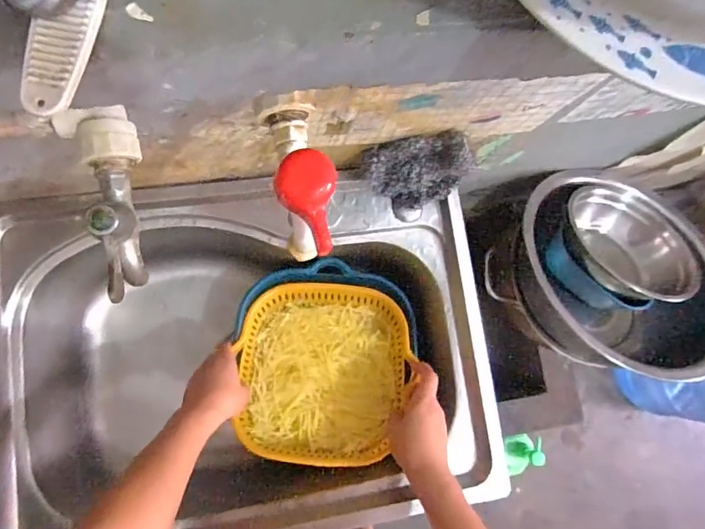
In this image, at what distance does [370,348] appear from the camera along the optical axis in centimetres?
66.0

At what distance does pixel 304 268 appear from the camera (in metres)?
0.641

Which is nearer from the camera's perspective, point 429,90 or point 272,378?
point 429,90

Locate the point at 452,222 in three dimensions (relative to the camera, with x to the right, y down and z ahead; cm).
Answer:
(13.0, -5.5, 59.3)

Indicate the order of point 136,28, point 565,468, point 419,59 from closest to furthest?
point 136,28 → point 419,59 → point 565,468

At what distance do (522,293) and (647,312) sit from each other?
0.724 ft

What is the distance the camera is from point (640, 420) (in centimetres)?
147.8

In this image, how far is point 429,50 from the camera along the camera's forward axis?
16.7 cm

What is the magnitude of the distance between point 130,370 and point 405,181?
0.479 meters

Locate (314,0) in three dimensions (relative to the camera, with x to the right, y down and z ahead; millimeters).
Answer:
(-13, -90, 152)

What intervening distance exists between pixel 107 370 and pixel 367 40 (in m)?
0.638

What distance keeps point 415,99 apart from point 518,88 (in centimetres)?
10.0

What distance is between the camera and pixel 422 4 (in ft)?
0.523

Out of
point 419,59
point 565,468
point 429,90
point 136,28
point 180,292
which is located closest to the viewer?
point 136,28

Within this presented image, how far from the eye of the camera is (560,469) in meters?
1.466

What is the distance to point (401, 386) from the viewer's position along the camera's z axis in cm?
61.3

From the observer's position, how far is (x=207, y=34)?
0.148 metres

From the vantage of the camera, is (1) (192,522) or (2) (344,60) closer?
(2) (344,60)

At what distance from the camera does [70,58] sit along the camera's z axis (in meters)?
0.133

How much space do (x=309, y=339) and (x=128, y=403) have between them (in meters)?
0.276

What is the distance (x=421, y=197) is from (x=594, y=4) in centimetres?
42.6

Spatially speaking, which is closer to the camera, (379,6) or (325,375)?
(379,6)

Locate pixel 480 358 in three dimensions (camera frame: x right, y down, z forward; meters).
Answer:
(0.160, 0.118, 0.574)
